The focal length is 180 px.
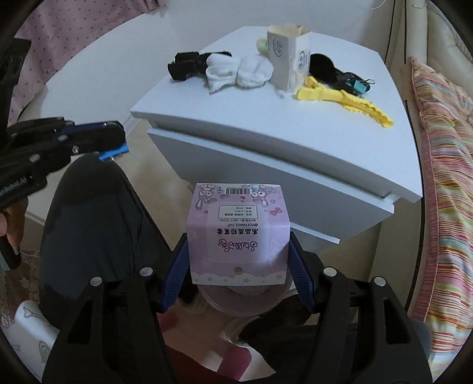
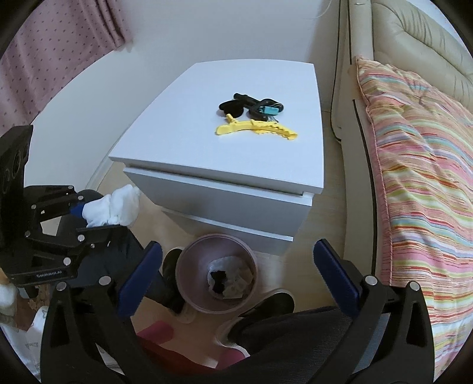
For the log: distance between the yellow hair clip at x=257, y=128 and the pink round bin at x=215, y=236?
about 31.2 centimeters
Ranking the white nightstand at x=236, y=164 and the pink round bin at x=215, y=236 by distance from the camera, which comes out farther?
the pink round bin
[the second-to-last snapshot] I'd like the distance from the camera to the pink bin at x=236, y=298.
about 44.0 centimeters
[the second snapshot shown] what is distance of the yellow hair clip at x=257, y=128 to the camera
about 23.2 centimeters
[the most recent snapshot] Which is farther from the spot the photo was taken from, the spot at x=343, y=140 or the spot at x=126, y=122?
the spot at x=126, y=122
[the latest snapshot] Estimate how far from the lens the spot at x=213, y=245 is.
about 50.7 centimeters
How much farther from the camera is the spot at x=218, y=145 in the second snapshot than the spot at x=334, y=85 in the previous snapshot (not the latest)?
7.6 centimeters
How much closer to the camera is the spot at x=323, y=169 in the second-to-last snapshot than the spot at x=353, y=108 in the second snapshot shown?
33.7 centimeters
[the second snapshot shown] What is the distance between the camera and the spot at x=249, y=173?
about 20.4 centimeters
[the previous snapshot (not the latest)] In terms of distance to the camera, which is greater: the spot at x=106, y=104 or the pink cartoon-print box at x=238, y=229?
the spot at x=106, y=104
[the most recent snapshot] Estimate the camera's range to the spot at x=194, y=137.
about 25.1 centimeters
